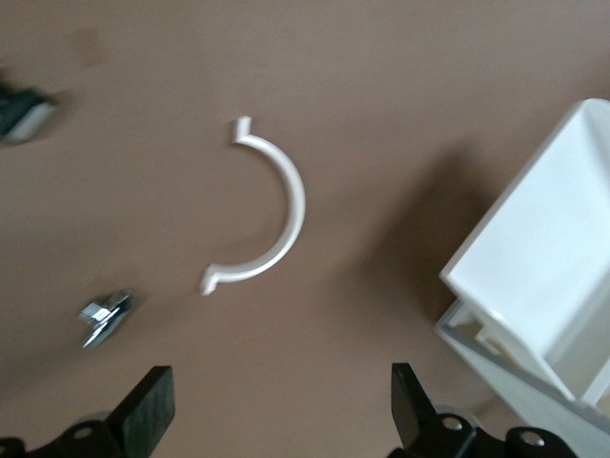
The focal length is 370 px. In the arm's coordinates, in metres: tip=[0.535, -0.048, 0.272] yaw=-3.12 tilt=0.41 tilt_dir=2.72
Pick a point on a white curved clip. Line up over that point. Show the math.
White curved clip: pixel (216, 274)
Going straight down, the gripper lands at: (209, 232)
Gap right in the picture ≈ 0.002 m
Gap up in the picture ≈ -0.044 m
Picture right, in the arm's axes = (cos(yaw), sin(yaw)) = (cos(-3.12), sin(-3.12)) = (-1.000, -0.022)
Picture up, in the arm's axes = (-sin(yaw), cos(yaw)) = (0.022, -1.000)
Move = gap right × picture right + gap up × picture up = 0.002 × (-1.000, -0.022) + (-0.044) × (0.022, -1.000) = (-0.003, 0.044) m
Goal = tip + move = (0.535, -0.048) + (-0.003, 0.044) = (0.532, -0.004) m
Distance to move = √((-0.003)² + 0.044²) = 0.044 m
Lined up already (within 0.02 m)? 0.044 ≥ 0.02, so no
